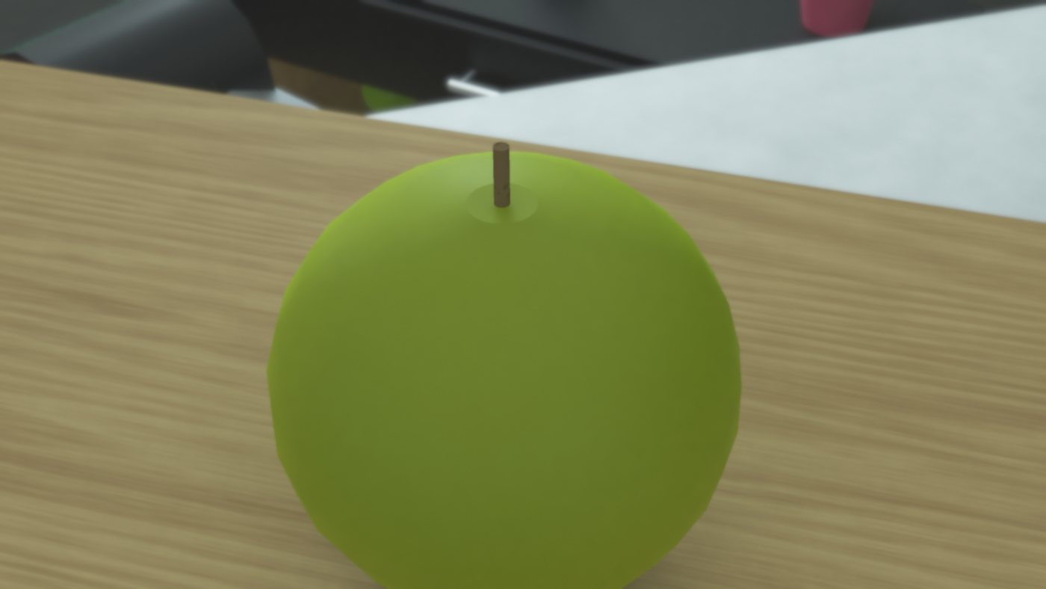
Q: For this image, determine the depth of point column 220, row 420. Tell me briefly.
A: Roughly 14 in.
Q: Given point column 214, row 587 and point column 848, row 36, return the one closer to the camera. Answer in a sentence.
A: Point column 214, row 587 is nearer the lens.
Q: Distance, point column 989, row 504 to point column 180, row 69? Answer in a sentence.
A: My estimate is 21 in.
